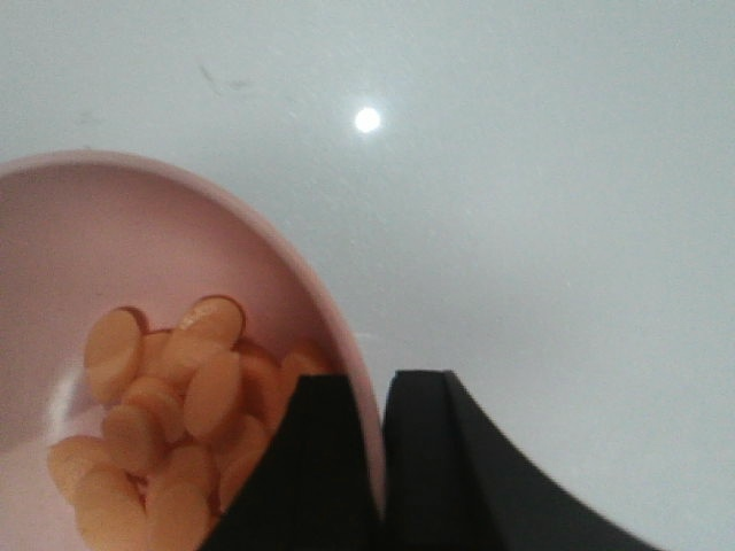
Q: Please tell me the depth of the point at (x=687, y=41) as seen from the camera. [centimetres] Roughly is fine. Spell it out.
A: Twenty-seven centimetres.
Q: Where along the depth axis is the point at (x=218, y=527), counting from the camera (centimetres)? Roughly is fine. Spell it out.
A: Seven centimetres.
Q: Tell me the distance from the camera to the point at (x=35, y=336). [centimetres] Roughly is fine. Spell it out.
A: Fifteen centimetres.
Q: How far away does the point at (x=564, y=85) sit from the point where this was shot (centimetres)? Roughly is fine. Spell it out.
A: Twenty-seven centimetres.
